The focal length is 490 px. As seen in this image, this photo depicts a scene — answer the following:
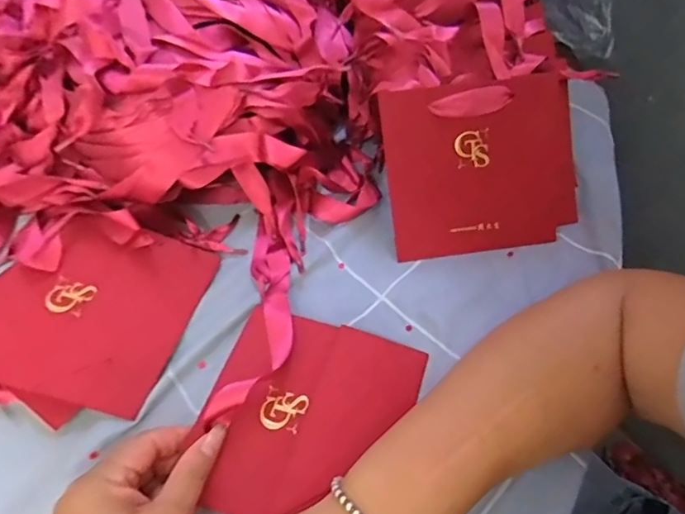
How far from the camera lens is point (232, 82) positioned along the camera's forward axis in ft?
1.371

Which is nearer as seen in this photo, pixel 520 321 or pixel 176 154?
pixel 520 321

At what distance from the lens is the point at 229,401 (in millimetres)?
334

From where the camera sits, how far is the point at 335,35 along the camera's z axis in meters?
0.495

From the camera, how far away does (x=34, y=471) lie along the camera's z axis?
1.221 ft

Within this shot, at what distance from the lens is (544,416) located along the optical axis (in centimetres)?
26.4

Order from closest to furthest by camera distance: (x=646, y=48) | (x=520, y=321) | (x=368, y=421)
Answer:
(x=520, y=321) < (x=368, y=421) < (x=646, y=48)

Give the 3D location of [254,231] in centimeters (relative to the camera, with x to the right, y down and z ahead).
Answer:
(-7.5, -2.3, 45.5)

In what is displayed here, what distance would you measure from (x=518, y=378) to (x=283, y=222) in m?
0.242

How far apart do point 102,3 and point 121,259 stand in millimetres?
225

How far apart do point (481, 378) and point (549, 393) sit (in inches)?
1.58

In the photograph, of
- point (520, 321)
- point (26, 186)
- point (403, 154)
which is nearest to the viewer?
point (520, 321)

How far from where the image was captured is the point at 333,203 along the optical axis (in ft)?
1.422

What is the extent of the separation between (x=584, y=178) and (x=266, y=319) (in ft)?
1.010

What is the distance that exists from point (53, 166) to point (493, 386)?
1.356ft

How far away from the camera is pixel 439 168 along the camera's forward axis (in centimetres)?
39.4

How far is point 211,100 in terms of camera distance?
1.360 ft

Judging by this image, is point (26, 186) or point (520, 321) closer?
point (520, 321)

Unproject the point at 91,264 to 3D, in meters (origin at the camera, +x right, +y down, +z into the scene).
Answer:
(-0.194, 0.006, 0.421)

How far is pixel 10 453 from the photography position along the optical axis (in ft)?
1.245

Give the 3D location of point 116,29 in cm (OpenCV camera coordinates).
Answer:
(-17.4, -17.9, 41.5)

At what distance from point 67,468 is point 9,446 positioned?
45mm

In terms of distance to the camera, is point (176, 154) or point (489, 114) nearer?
point (489, 114)
